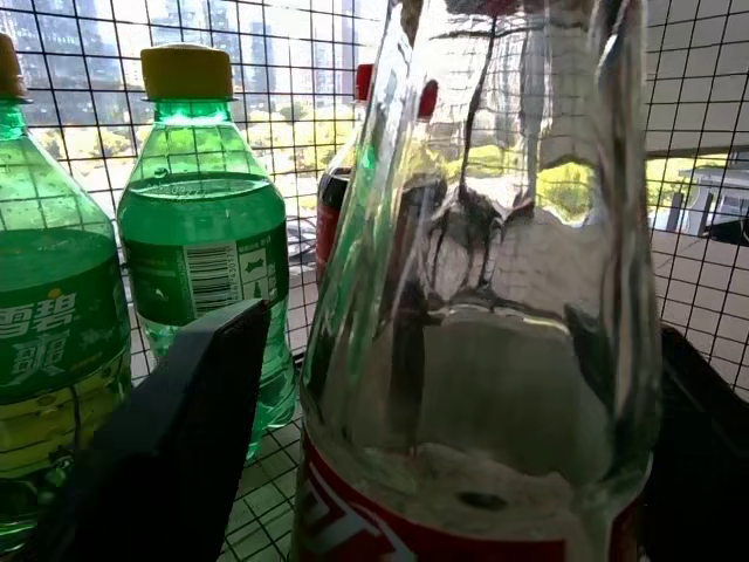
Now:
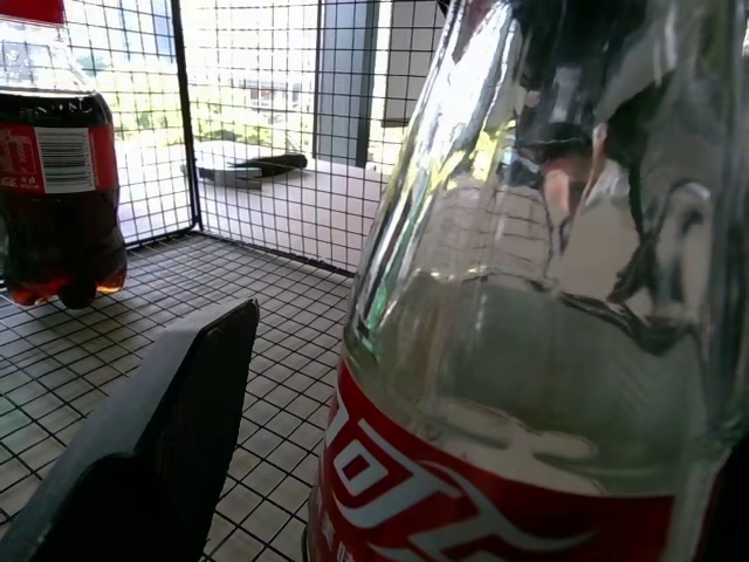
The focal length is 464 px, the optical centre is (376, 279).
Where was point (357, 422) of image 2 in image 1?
on the gripper
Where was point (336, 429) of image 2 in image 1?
on the gripper
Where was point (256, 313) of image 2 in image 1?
on the gripper
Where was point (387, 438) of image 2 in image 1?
on the gripper
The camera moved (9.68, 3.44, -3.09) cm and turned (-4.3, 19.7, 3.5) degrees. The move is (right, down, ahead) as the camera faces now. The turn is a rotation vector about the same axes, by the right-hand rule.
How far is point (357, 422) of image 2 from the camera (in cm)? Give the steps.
In image 1: it moves with the camera, so can't triangulate
Depth by eye ≈ 6.8 cm
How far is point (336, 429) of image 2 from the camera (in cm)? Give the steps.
In image 1: it moves with the camera, so can't triangulate
Depth by eye ≈ 7.1 cm
